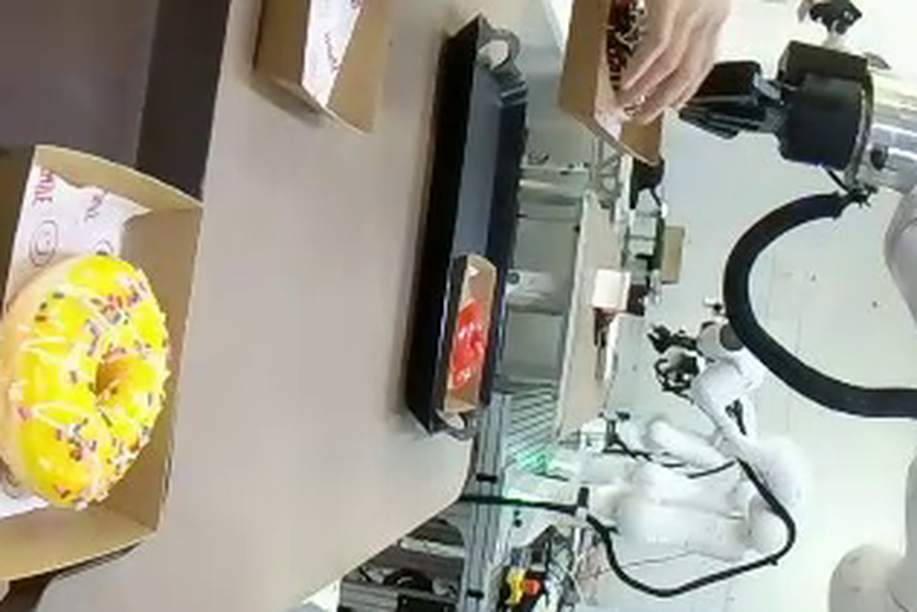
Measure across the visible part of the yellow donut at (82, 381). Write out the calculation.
True span ≈ 9.3 cm
Edges: (60, 506), (100, 254)
Apparent span = √((100 - 60)² + (506 - 254)²) = 255 px
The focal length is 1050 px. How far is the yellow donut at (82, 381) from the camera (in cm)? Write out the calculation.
Distance from the camera = focal length × true span / apparent span = 1050 × 9.3 / 255 = 38.3 cm
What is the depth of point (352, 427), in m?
0.79
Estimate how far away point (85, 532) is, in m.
0.40
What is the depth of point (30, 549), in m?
0.36
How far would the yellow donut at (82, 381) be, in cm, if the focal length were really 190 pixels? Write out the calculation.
Distance from the camera = focal length × true span / apparent span = 190 × 9.3 / 255 = 6.9 cm
